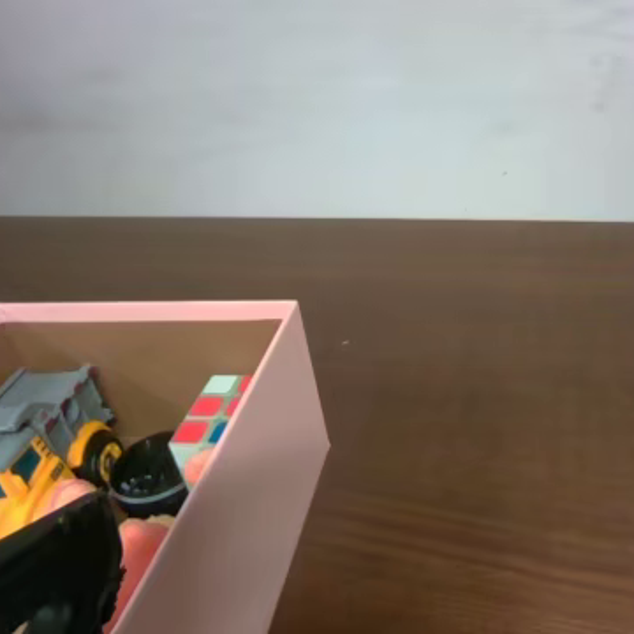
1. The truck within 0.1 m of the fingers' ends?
No.
